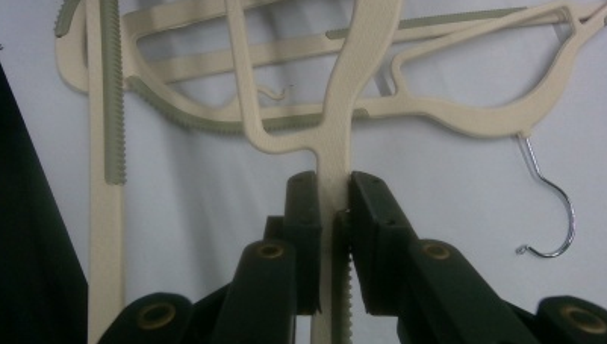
Quick one: depth of pixel (252, 50)? Answer in m. Leave out the unit. 0.178
Estimate the camera's range to pixel (311, 253). Answer in m. Leave out the unit. 0.071
How much more distant from the viewpoint is pixel (519, 103) than pixel (59, 264)? Answer in m. Leave out the unit. 0.068
Tell me the distance from the viewpoint to pixel (348, 196). Answer in m. Leave out the unit. 0.094
pixel (77, 158) vs pixel (474, 173), which is further away pixel (474, 173)
